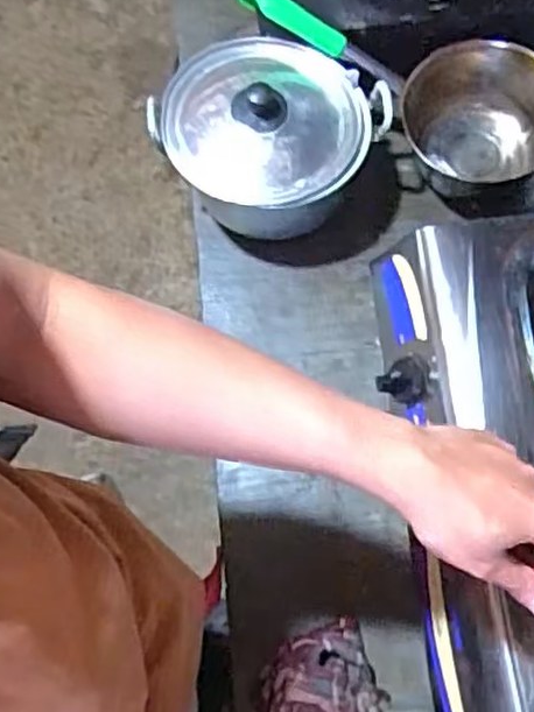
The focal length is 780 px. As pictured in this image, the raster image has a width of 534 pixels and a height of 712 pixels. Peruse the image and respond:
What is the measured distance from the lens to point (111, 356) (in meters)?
0.427

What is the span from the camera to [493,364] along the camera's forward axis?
68.7 centimetres

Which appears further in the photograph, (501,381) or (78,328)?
(501,381)

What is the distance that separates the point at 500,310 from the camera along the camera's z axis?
2.276ft

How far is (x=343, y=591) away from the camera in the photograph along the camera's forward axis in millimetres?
736

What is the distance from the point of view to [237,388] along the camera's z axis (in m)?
0.436

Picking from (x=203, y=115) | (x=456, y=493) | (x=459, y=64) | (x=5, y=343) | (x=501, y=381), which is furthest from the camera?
(x=459, y=64)

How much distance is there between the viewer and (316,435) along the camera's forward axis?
0.444 meters

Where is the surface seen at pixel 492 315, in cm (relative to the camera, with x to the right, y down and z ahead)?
(20.5, -3.7, 69.5)

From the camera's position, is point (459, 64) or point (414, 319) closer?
point (414, 319)

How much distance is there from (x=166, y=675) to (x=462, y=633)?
262 millimetres

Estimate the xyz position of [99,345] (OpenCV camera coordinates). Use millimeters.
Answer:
(-88, -6, 426)

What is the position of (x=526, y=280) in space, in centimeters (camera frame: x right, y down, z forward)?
(23.9, -7.0, 70.1)

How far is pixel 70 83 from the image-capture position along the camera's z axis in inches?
66.39

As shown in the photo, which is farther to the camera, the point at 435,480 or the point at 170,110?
the point at 170,110

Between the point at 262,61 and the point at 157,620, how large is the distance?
1.832 ft

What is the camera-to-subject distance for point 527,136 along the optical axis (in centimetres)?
87.0

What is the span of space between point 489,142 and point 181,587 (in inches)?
24.41

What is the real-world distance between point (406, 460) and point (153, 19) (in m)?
1.570

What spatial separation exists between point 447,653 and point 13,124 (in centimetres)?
143.7

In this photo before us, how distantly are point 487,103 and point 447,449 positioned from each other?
0.562 m

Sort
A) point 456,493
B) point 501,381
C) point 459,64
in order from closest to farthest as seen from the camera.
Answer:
1. point 456,493
2. point 501,381
3. point 459,64

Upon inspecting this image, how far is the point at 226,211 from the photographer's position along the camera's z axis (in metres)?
0.851
